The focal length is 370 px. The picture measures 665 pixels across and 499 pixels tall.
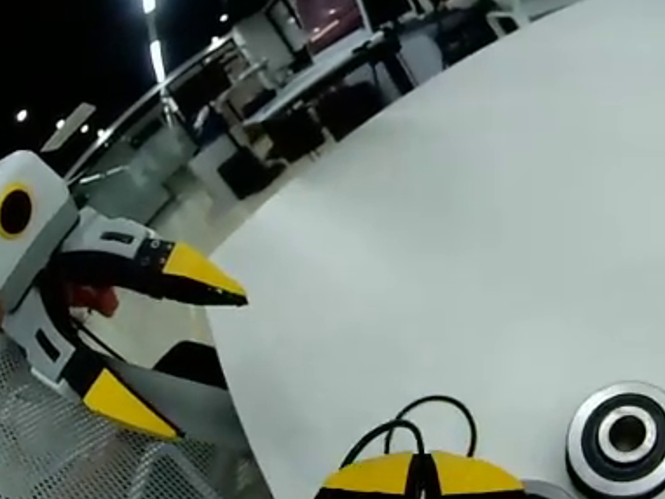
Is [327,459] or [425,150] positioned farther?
[425,150]

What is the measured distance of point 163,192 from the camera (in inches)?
190.09

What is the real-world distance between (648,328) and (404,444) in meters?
0.121

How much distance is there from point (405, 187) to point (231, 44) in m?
5.551

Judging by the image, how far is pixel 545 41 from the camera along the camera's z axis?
0.494 meters

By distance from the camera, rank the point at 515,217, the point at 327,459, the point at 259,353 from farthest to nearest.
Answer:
the point at 259,353 → the point at 515,217 → the point at 327,459

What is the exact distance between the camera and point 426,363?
6.80 inches

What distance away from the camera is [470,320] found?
177 mm

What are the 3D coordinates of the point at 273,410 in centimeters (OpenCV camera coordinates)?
(-4.1, 9.8, 21.3)

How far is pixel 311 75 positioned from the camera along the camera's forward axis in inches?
23.51

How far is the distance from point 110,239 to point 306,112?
3211mm

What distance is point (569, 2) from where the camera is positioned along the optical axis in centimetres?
126.1

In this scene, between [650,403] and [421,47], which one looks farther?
[421,47]

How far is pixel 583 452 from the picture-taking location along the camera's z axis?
8.3cm

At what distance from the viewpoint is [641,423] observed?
0.075m

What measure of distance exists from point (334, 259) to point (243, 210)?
3197 millimetres

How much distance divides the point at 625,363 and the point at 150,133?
5.524 m

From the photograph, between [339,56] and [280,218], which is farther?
[339,56]

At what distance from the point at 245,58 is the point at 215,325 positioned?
5535mm

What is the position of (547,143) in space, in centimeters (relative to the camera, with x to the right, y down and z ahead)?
(16.9, -8.9, 25.4)

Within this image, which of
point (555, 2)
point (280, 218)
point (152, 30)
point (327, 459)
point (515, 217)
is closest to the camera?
point (327, 459)

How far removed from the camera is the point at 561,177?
0.215m

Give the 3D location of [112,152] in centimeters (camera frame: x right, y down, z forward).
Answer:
(-320.7, -135.9, 448.1)
